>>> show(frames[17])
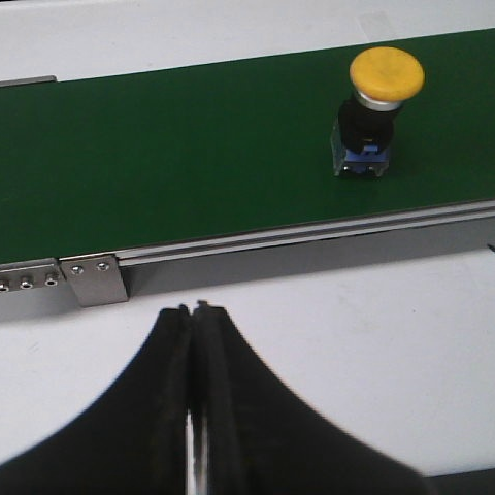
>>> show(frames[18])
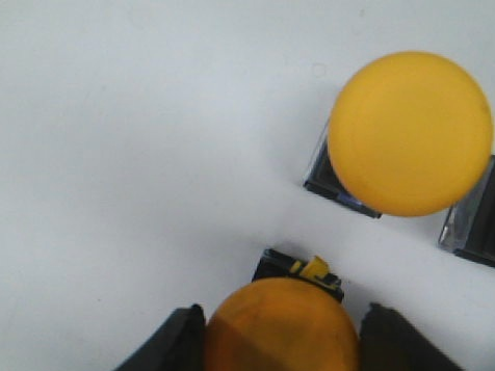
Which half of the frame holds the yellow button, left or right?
right
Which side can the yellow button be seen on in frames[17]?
right
